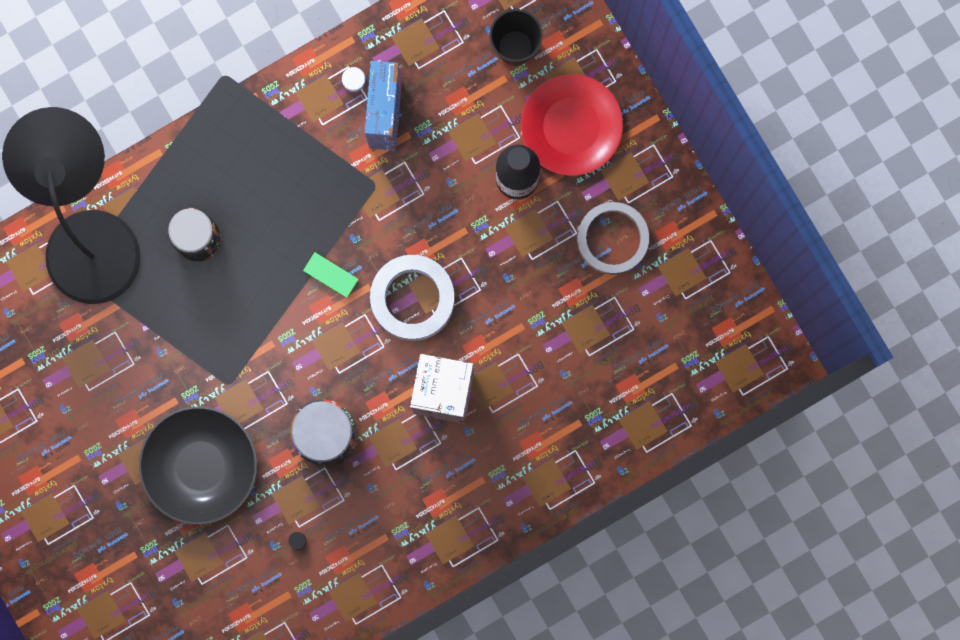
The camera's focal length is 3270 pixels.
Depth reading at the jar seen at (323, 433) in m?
The range from the camera to the jar seen at (323, 433) is 4.40 metres.

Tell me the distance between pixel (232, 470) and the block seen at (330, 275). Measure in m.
Measured in 3D, the distance from pixel (232, 470) to the block seen at (330, 275) is 0.30 metres.

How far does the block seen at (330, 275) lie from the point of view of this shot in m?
The photo places the block seen at (330, 275) at a depth of 4.53 metres.

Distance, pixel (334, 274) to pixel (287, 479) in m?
Going straight from pixel (334, 274) to pixel (287, 479) covers 0.29 metres.

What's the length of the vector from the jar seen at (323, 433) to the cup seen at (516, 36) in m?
The estimated distance from the cup seen at (516, 36) to the jar seen at (323, 433) is 0.63 metres.

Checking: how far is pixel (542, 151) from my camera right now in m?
From the look of it, pixel (542, 151) is 4.55 metres from the camera.

